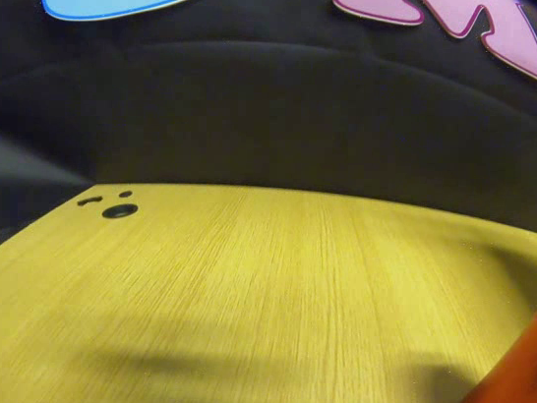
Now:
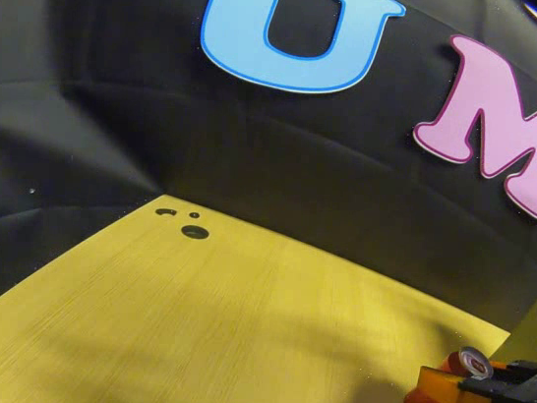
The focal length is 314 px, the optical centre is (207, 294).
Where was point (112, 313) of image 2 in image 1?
out of view
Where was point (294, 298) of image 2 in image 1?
[259, 257]
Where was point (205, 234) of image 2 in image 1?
[132, 210]
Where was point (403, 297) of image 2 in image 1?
[430, 222]
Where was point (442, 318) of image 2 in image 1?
[493, 241]
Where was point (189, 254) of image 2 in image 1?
[103, 237]
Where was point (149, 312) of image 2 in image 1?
[23, 327]
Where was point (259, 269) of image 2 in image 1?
[202, 231]
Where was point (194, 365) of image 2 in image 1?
[64, 402]
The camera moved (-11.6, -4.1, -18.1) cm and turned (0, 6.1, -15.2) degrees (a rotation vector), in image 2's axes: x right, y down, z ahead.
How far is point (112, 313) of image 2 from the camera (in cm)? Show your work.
Match in image 1: out of view, so can't triangulate
Depth ~ 38.8 cm
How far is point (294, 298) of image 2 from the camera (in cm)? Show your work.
Match in image 1: (259, 257)
Lens distortion: too large to triangulate
Depth ~ 50.8 cm
